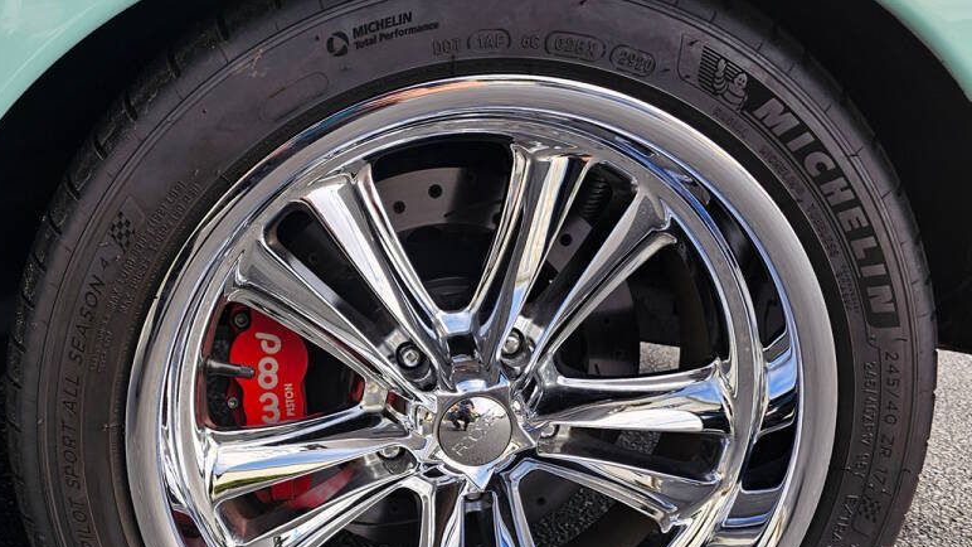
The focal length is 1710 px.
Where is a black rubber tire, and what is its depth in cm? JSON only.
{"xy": [324, 73], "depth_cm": 102.5}
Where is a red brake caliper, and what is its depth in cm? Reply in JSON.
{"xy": [272, 385], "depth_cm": 121.4}
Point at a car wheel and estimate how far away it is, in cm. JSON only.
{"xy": [470, 381], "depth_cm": 114.8}
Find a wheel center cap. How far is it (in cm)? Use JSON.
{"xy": [475, 430], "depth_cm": 115.8}
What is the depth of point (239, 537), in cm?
116.6
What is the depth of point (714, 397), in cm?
116.5
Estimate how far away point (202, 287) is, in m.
1.07
